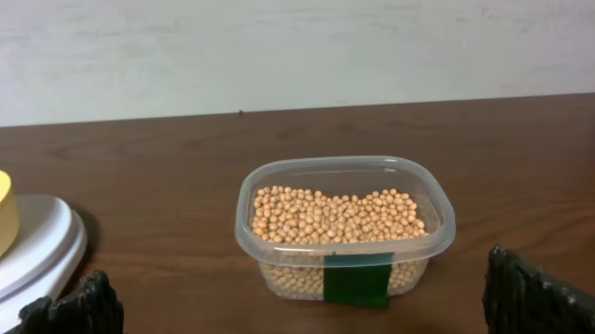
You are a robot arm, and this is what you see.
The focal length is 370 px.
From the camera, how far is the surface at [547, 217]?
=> It's roughly 369mm from the lens.
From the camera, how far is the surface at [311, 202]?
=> It's roughly 313mm from the lens.
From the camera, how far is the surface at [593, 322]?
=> It's roughly 63mm from the lens.
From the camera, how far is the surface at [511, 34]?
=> It's roughly 571mm from the lens.
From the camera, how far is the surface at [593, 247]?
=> It's roughly 334mm from the lens.
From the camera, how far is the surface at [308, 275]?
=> It's roughly 261mm from the lens.
